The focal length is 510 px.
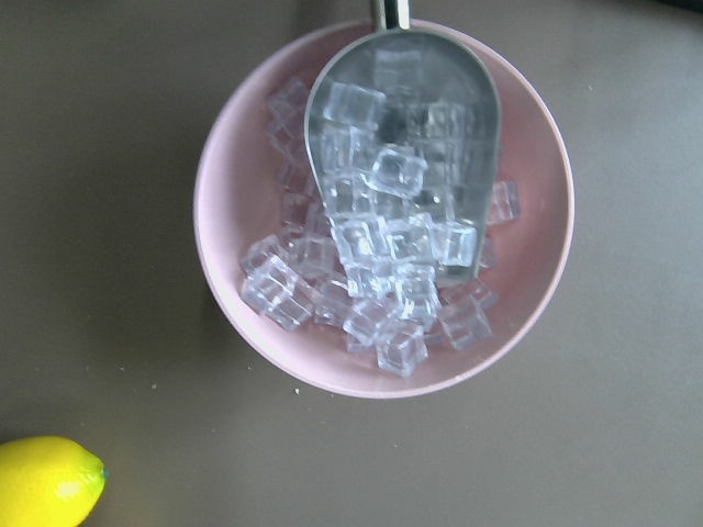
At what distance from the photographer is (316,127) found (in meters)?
0.268

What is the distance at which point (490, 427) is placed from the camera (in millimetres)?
382

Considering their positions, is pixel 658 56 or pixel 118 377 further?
pixel 658 56

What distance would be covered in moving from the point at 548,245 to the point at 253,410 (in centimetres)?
22.8

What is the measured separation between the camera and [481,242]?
0.281 m

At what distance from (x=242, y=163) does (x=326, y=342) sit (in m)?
0.120

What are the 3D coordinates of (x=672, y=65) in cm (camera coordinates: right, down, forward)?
(24.0, -14.8, 38.0)

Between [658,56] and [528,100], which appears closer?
[528,100]

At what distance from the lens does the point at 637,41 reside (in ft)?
1.232

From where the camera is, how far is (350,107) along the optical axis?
268 mm

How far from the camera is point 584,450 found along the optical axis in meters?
0.392

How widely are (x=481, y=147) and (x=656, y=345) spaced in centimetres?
24.0

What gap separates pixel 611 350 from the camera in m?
0.389

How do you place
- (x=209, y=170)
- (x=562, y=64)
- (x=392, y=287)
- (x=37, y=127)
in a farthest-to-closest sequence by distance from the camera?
(x=562, y=64)
(x=37, y=127)
(x=392, y=287)
(x=209, y=170)

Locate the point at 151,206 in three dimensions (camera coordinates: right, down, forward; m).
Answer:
(-0.137, -0.037, 0.345)

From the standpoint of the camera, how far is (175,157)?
0.345m

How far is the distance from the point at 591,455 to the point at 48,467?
0.380m

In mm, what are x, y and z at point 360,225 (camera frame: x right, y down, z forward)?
(4, -20, 276)

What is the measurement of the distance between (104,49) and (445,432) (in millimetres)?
357

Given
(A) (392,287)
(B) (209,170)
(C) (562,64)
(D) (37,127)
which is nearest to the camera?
(B) (209,170)

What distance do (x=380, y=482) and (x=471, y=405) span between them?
88 mm

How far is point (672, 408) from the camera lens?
0.398 meters

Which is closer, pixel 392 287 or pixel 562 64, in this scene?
pixel 392 287
